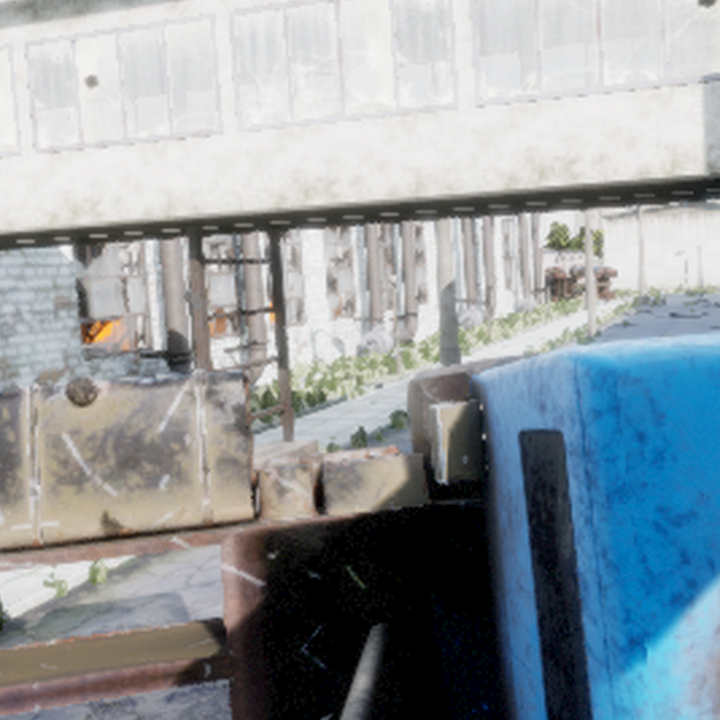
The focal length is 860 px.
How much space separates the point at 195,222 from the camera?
1247 cm

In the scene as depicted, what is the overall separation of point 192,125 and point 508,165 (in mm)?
18965

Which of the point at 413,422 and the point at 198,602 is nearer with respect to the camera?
the point at 413,422

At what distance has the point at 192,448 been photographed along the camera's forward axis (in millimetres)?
5063

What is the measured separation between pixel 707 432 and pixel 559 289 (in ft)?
243

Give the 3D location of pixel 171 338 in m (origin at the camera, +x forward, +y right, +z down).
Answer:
(24.33, -4.89, -0.64)

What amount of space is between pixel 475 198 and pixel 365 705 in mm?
8040

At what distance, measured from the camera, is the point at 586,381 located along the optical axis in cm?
310

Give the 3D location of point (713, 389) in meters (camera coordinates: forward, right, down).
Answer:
(2.98, 1.29, 0.11)

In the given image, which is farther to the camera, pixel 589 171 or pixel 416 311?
pixel 416 311

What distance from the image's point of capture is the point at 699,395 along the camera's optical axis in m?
2.98

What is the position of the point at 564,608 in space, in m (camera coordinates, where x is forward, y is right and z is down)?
(4.22, 1.03, 1.22)

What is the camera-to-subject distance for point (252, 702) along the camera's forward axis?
15.8ft

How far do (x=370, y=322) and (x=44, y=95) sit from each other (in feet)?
68.5

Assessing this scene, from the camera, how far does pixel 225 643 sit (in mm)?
5055

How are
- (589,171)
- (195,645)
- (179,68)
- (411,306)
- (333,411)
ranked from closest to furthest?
(195,645)
(589,171)
(179,68)
(333,411)
(411,306)

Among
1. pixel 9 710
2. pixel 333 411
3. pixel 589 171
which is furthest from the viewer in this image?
pixel 333 411

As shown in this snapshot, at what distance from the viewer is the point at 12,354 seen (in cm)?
2085

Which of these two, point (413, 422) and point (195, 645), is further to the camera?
point (413, 422)

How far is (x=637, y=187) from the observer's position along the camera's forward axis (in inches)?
389

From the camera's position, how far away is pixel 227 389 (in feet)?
16.7

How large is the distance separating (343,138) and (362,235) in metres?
27.4

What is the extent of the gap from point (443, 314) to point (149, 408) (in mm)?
17097
